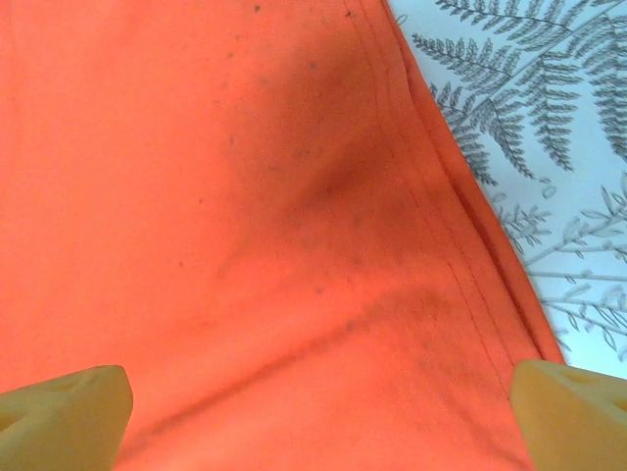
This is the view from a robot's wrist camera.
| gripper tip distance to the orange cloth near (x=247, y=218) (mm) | 107 |
